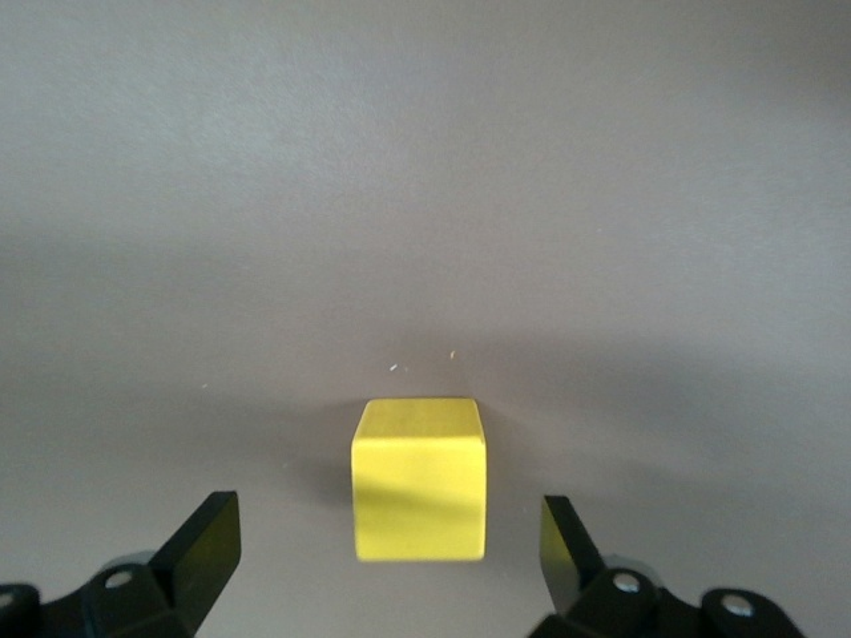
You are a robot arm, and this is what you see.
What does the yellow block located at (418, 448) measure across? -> 4.7 centimetres.
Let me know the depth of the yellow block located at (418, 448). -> 18.1 centimetres.
